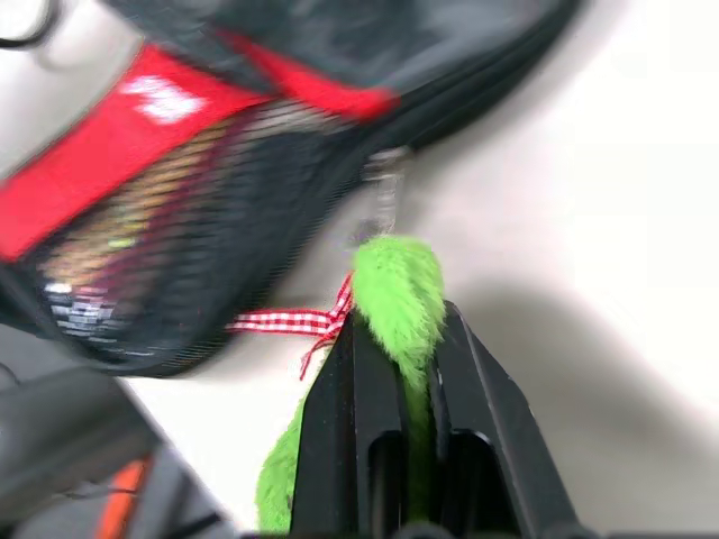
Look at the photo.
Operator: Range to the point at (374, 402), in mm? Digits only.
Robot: 63
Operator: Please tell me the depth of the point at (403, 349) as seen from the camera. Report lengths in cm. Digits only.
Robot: 7.0
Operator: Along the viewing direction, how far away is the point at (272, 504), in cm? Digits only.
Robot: 7.7
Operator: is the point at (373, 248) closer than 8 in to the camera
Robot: Yes.
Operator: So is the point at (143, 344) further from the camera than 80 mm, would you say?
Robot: Yes.
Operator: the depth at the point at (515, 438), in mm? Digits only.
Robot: 61
